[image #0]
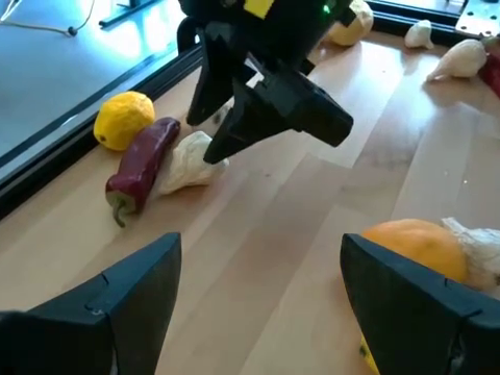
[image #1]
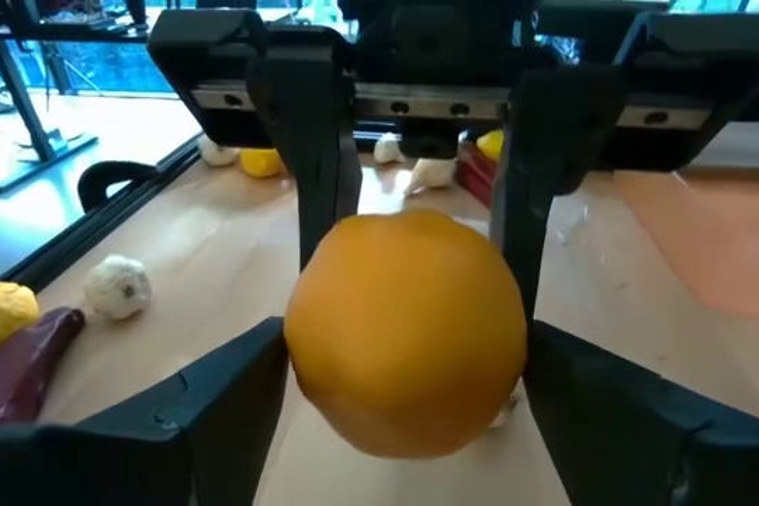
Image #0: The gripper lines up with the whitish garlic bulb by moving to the right.
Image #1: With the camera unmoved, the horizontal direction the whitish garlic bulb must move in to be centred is right.
